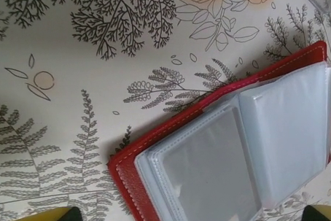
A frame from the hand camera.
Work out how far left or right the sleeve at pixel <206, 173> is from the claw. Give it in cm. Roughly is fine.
right by 1 cm
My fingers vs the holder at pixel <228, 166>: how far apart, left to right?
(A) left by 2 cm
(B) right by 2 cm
(B)
